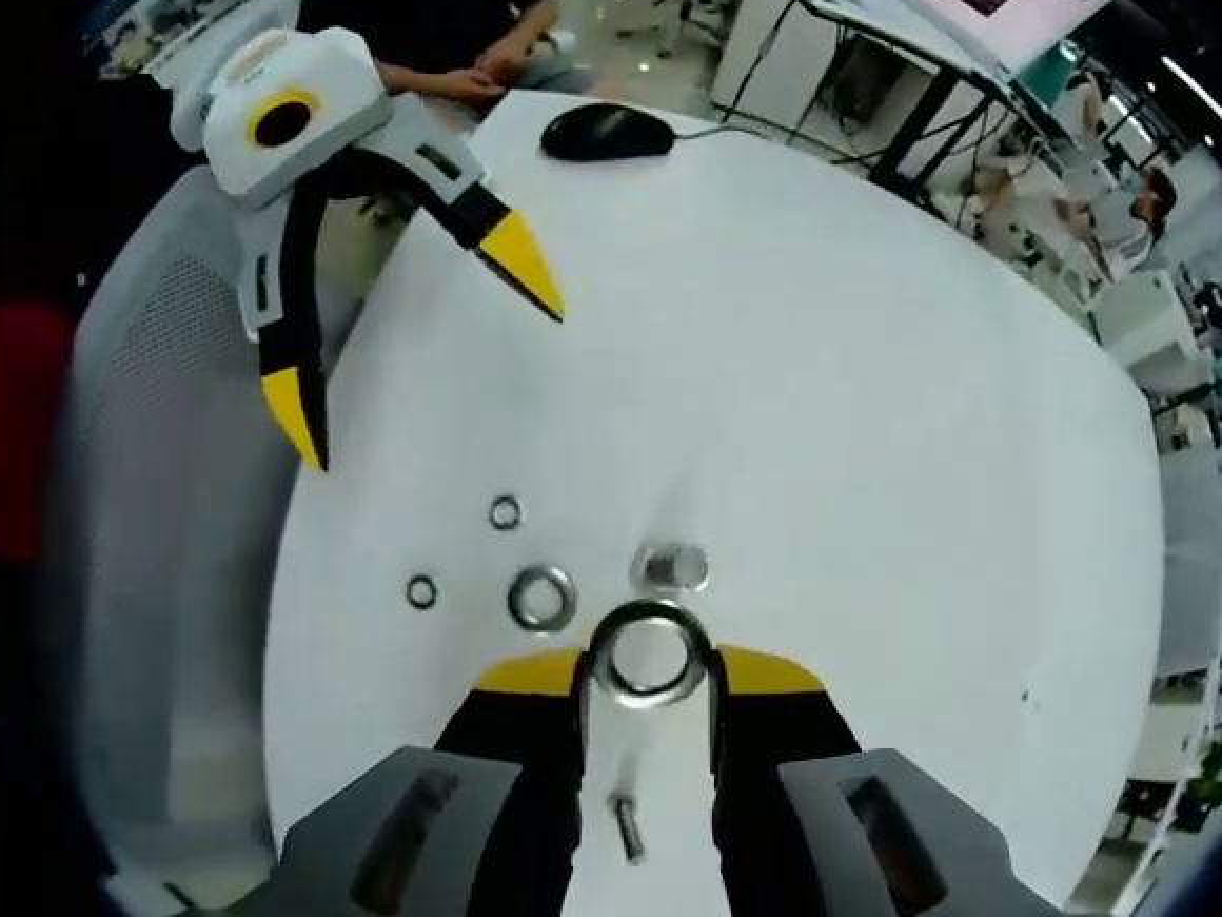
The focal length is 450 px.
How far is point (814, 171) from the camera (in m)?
0.347
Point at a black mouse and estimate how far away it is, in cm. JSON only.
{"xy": [595, 129], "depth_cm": 28.9}
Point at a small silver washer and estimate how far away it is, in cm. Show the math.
Location: (542, 572)
Edges: (508, 599), (576, 599)
Size in the image = 576 − 508 = 68 px
True size ≈ 3.6 cm
Distance = focal length × true size ÷ size in the image = 450 × 3.6 ÷ 68 = 23.8 cm
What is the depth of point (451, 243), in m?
0.275
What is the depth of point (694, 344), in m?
0.276
